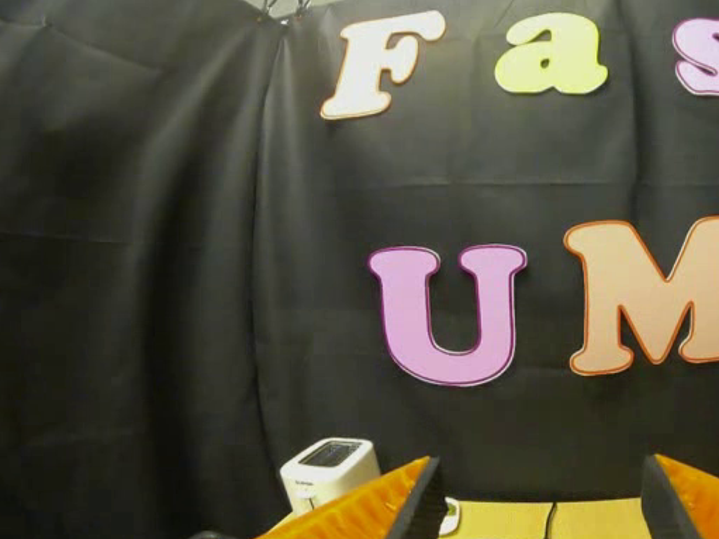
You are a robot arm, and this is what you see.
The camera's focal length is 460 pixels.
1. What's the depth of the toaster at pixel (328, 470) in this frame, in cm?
73.0 cm.
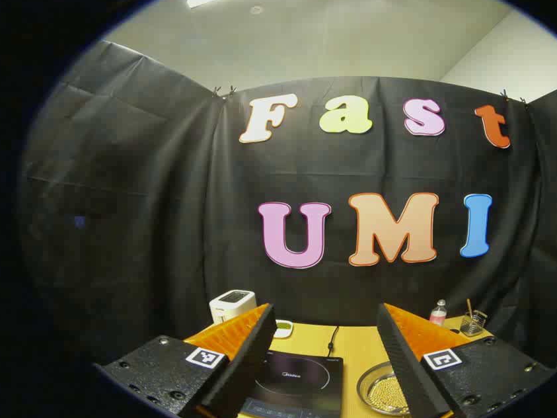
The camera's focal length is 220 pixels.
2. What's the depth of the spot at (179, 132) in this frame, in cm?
93.1 cm.
